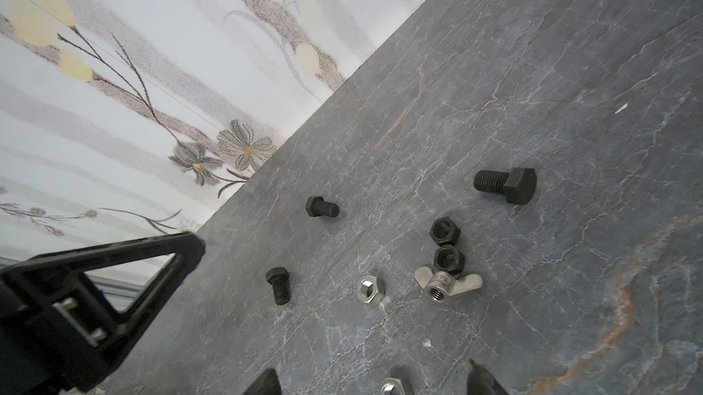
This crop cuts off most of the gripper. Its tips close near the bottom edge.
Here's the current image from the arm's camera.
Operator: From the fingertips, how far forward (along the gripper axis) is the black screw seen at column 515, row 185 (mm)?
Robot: roughly 113 mm
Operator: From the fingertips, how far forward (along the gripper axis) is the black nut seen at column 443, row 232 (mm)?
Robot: roughly 138 mm
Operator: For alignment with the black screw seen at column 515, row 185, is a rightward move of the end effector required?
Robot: yes
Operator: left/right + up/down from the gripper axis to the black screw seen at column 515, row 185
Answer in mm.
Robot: right by 98 mm, then up by 30 mm
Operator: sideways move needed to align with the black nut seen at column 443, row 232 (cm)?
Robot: right by 6 cm
